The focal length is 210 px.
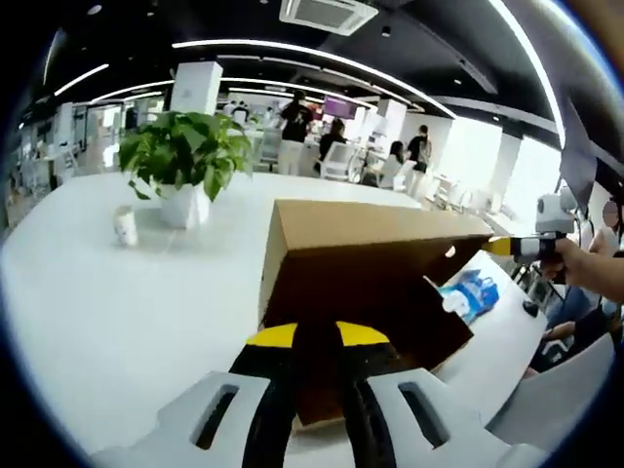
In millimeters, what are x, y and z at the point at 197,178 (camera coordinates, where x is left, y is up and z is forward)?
(277, 122, 401)

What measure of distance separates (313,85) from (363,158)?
3.63 metres

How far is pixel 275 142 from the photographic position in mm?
2860

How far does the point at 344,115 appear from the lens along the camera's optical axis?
10.054ft

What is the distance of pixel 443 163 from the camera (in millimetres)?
4858

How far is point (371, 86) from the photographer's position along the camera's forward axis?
4610 millimetres

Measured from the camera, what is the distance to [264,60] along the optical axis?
3884mm

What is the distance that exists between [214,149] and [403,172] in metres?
3.09

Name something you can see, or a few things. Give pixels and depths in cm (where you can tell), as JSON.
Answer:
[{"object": "brown cardboard shoe box", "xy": [366, 283]}, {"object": "white counter", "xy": [117, 312]}, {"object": "small white cup", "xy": [125, 226]}, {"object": "blue wet-wipe packet", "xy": [468, 292], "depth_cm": 40.5}, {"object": "white pot", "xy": [185, 208], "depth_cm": 43.2}]

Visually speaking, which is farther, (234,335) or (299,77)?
(299,77)

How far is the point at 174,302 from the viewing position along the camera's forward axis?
27.6 centimetres

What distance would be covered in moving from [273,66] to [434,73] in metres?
4.32

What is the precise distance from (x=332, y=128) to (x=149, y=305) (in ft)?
9.70

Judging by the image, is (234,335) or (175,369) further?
(234,335)

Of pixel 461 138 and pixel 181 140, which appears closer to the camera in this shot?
pixel 181 140

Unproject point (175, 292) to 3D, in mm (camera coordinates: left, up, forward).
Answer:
(259, -108, 297)

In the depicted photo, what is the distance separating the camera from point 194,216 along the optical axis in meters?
0.47

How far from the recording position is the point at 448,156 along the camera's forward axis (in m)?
4.67
